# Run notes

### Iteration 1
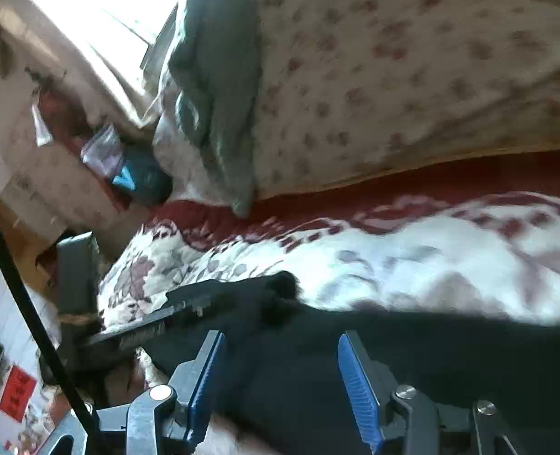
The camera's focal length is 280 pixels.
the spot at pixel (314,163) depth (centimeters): 47

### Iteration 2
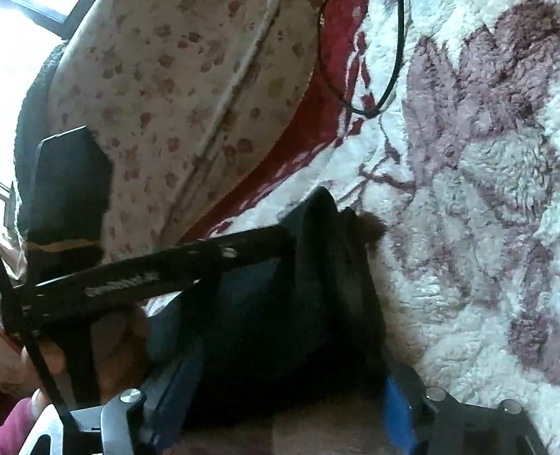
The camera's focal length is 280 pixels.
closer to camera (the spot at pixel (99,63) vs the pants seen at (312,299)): pants seen at (312,299)
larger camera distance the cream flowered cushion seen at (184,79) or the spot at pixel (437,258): cream flowered cushion seen at (184,79)
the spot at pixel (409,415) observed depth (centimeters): 6
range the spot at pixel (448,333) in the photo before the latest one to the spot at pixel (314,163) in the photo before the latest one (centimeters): 37
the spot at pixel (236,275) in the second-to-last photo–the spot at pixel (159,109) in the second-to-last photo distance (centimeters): 83

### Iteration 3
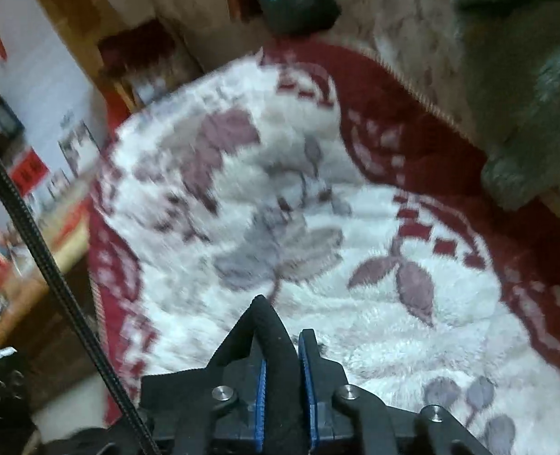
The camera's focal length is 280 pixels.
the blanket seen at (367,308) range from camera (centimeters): 19

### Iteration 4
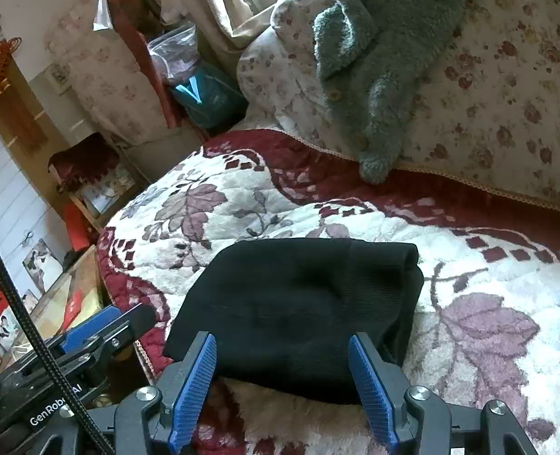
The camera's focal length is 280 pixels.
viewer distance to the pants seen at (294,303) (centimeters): 22
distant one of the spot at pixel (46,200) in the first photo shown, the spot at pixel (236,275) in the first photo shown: spot at pixel (46,200) in the first photo shown
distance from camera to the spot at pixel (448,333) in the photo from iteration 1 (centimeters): 13
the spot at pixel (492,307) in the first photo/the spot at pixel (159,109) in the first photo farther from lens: spot at pixel (159,109) in the first photo
